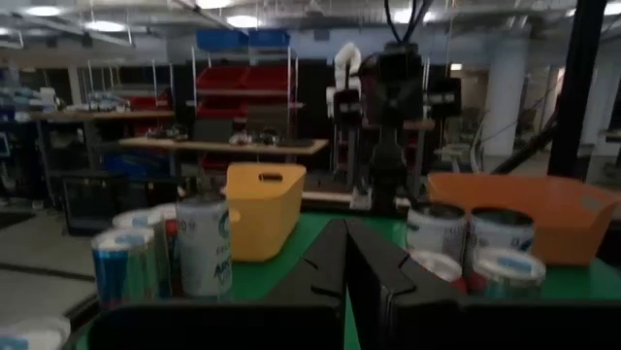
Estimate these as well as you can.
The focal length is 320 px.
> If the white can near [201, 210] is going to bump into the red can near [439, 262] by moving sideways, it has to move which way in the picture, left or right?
Right
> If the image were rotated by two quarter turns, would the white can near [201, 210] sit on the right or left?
Right
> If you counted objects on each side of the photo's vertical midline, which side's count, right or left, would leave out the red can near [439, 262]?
Left
